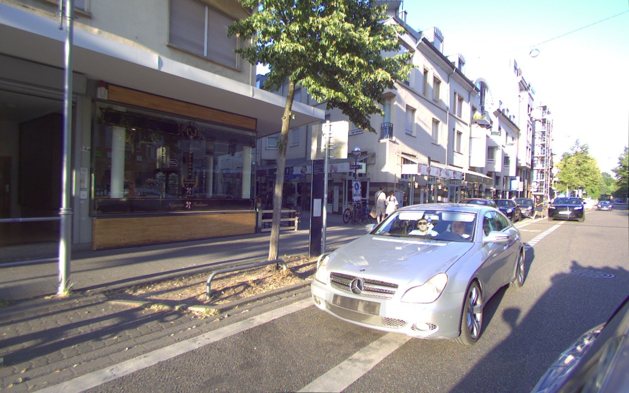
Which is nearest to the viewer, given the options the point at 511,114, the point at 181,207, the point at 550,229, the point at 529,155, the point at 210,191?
the point at 181,207

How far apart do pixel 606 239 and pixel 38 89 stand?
1670cm

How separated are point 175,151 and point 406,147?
13.1 meters

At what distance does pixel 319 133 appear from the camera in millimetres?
7129

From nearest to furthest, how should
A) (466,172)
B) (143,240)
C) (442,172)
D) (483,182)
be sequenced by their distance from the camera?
1. (143,240)
2. (442,172)
3. (466,172)
4. (483,182)

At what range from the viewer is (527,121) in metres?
44.8

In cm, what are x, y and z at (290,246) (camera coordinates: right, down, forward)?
(-54, 141, 886)

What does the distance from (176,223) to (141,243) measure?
99 centimetres

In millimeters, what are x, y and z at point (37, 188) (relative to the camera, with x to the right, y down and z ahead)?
(-7912, -110, 9431)

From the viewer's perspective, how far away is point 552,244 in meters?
10.1

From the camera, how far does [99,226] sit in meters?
7.24

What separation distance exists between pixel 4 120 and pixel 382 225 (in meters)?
12.1

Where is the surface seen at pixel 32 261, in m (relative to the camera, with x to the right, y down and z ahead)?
(-5.21, 1.23, 6.09)

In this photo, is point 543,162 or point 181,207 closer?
point 181,207

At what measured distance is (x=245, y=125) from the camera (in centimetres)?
1019

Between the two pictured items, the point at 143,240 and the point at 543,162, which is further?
the point at 543,162

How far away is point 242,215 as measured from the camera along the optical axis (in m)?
10.1

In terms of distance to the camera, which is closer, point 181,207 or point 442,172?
point 181,207

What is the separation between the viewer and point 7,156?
34.2 ft

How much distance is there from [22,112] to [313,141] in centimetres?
817

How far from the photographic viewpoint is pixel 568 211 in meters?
21.7

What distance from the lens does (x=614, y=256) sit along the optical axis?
817 cm

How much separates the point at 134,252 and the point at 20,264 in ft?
6.15
